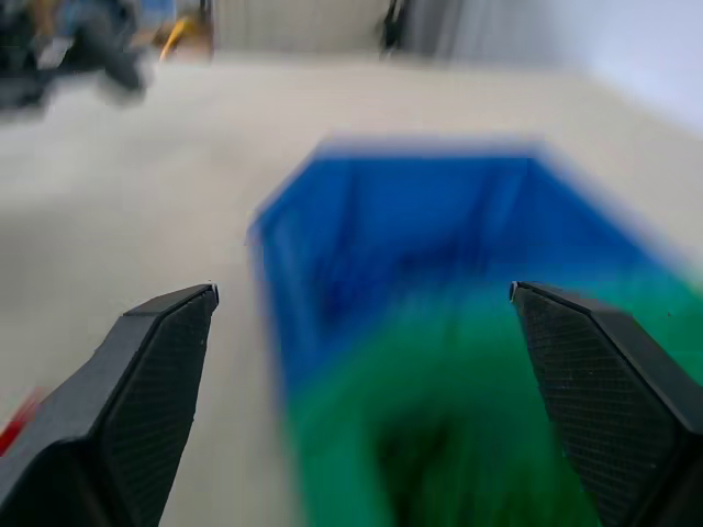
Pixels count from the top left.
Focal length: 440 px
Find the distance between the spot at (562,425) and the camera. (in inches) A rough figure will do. About 3 inches.
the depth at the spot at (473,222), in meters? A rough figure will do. Approximately 0.28 meters.
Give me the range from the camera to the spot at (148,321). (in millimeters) Maybe 74 millimeters.
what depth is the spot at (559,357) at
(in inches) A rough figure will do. Close to 3 inches.
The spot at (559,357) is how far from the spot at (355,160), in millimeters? Approximately 174 millimeters.
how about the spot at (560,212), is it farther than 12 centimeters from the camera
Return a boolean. true
